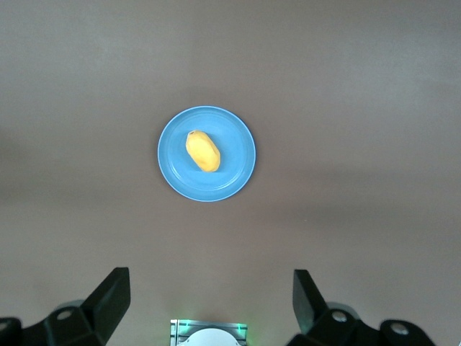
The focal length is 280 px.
Relative to the potato, is a rightward gripper move in the camera view a move away from or toward it?
(1) away from (2) toward
(1) away from
If the next step is backing off from the potato, which way, left or right in the camera image, should the gripper head?
(1) left (2) right
(2) right
